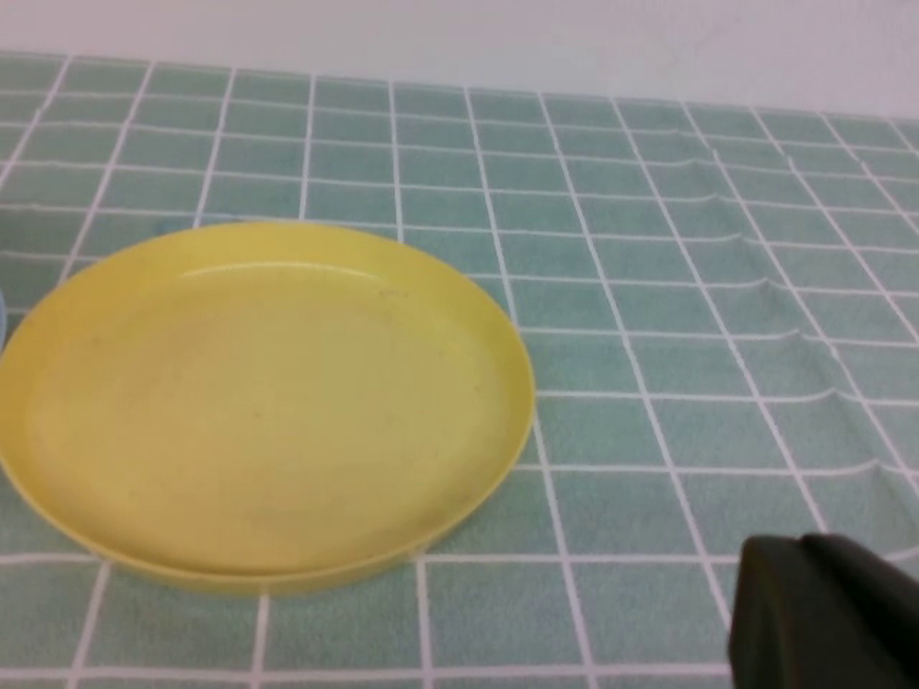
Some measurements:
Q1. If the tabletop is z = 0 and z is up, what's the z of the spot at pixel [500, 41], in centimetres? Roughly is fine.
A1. 3

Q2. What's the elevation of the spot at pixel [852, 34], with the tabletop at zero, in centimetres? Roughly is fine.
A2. 6

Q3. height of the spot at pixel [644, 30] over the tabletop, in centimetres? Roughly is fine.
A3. 5

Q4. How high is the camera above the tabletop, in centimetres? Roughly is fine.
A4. 23

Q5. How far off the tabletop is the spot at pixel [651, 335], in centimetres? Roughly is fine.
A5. 0

